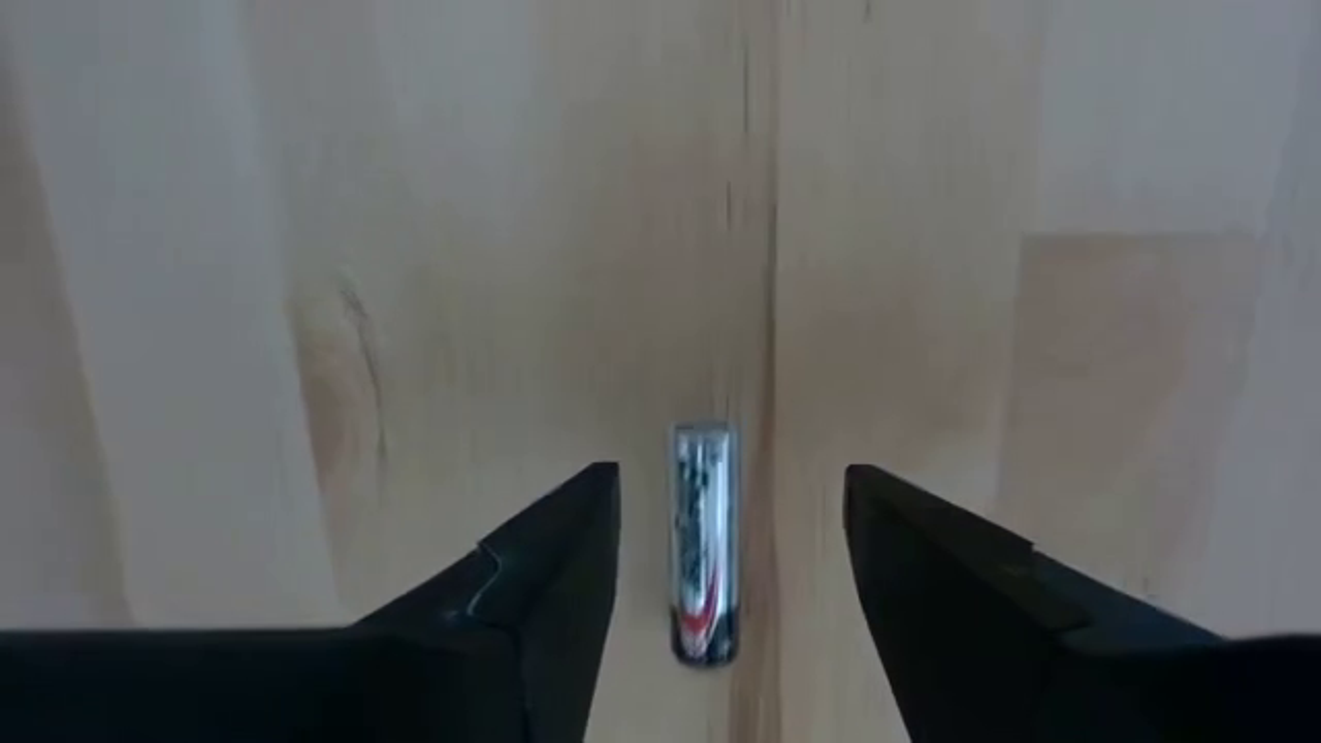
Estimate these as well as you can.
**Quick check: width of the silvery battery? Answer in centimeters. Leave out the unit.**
1.2

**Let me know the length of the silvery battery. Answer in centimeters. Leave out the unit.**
4.9

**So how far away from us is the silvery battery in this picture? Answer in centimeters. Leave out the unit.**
12.6

